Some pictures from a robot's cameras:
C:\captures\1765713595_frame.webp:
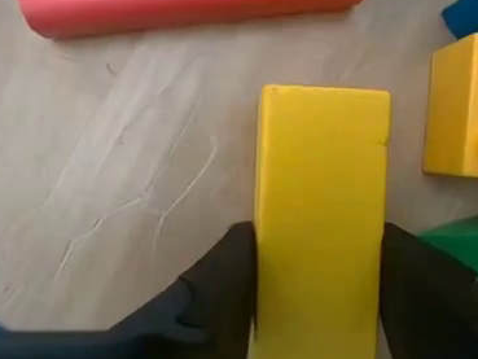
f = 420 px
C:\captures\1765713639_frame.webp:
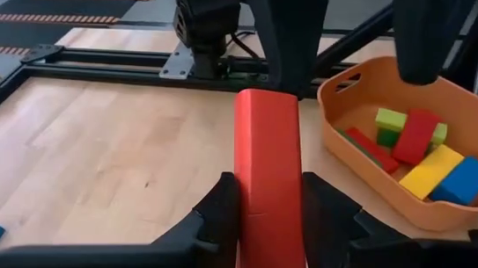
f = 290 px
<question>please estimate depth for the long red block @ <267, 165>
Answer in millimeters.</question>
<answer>99 mm</answer>
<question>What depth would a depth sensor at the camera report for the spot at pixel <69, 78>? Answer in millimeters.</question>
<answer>534 mm</answer>
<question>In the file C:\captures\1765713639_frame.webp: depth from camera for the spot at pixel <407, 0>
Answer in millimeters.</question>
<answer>74 mm</answer>
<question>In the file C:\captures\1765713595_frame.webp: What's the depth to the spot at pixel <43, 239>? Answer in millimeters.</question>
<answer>110 mm</answer>
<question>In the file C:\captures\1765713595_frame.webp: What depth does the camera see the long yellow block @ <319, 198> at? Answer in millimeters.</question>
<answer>93 mm</answer>
